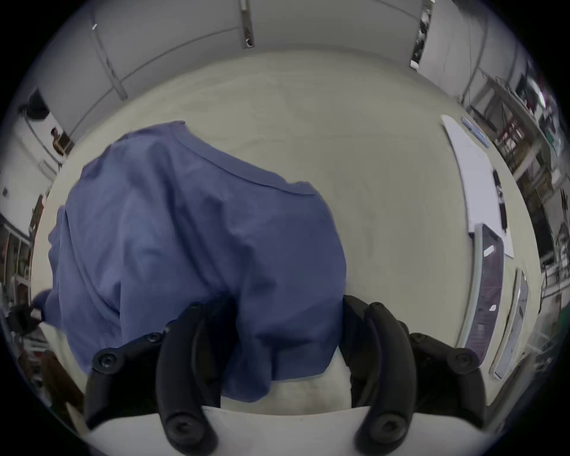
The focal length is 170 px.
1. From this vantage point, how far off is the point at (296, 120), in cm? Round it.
Approximately 13 cm.
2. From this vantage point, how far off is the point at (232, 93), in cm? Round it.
Somewhere near 13 cm.
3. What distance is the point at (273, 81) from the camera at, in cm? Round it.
The point at (273, 81) sits about 14 cm away.
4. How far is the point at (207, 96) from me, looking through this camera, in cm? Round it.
13 cm from the camera.
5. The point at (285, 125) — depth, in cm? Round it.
Close to 13 cm.
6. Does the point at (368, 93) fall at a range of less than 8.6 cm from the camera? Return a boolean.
False
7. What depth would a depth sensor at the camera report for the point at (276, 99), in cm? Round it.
Looks like 13 cm.
